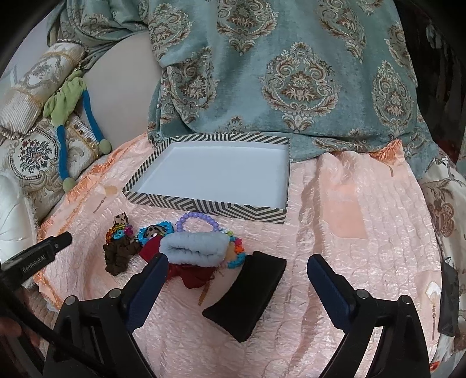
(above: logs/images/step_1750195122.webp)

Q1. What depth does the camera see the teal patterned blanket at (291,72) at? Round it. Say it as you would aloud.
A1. Thirty-six centimetres

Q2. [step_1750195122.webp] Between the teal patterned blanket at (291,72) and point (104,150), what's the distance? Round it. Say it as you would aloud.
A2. Eighty-three centimetres

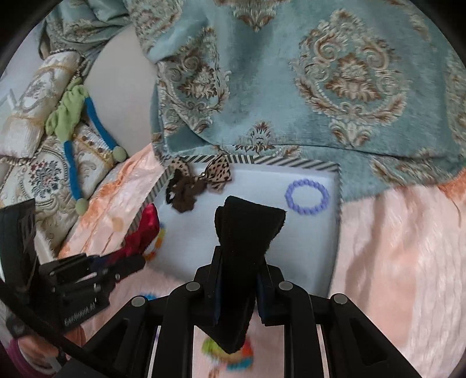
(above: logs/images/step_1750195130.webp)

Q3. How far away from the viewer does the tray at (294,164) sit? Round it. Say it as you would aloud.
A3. Twenty-seven centimetres

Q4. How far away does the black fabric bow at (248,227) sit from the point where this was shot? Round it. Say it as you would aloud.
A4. Eleven centimetres

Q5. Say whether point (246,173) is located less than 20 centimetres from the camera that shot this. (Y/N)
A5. N

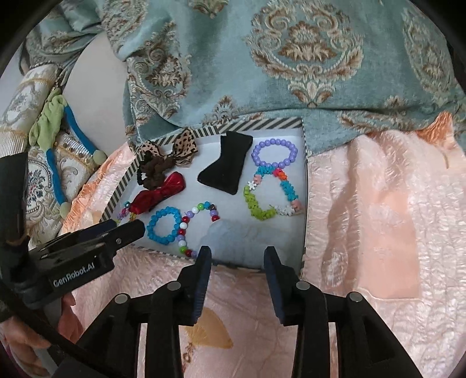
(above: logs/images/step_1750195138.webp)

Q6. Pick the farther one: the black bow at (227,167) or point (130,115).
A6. Point (130,115)

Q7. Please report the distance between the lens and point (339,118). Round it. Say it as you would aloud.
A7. Twenty-four centimetres

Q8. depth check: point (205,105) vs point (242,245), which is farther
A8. Point (205,105)

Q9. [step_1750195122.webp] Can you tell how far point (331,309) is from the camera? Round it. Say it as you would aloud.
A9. Seven centimetres

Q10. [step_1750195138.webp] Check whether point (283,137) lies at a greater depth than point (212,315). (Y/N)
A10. Y

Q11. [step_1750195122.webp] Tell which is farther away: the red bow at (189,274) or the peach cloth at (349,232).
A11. The peach cloth

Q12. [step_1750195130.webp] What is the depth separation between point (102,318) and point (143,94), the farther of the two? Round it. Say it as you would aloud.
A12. Twenty centimetres

